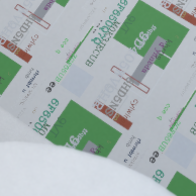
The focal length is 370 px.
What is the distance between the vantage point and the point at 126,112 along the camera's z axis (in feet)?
0.669

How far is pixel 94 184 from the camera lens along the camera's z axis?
0.052 metres

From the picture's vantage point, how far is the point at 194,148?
19.5 centimetres

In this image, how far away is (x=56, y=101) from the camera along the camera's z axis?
212mm

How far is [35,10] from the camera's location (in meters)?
0.220

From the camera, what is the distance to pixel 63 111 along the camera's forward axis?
21.1cm

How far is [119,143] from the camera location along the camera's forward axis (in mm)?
203
